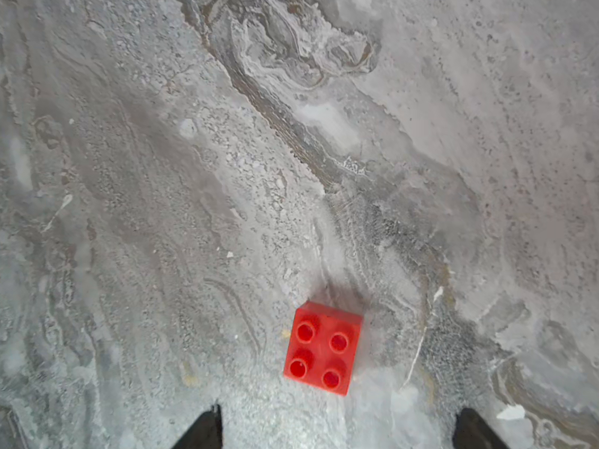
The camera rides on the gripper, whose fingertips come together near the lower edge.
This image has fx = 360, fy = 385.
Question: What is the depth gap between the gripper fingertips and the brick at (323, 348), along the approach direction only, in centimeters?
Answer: 6.2 cm

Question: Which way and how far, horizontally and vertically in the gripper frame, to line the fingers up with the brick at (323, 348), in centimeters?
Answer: Left by 0.9 cm; down by 3.1 cm

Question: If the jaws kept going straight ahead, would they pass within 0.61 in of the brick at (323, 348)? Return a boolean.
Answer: False

